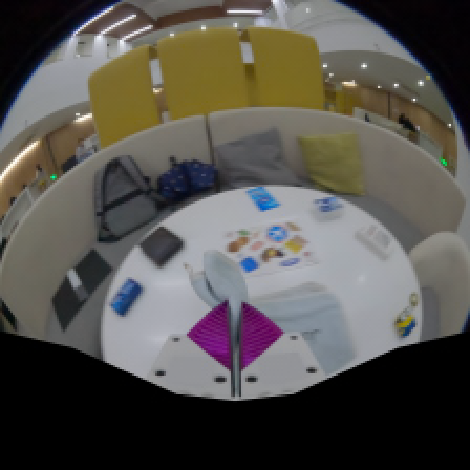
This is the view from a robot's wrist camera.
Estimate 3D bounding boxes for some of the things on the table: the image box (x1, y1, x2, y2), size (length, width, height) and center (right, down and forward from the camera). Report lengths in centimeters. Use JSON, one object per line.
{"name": "blue snack packet", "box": [111, 279, 143, 315], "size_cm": [8.8, 4.4, 2.4], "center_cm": [-25.3, 14.8, 35.9]}

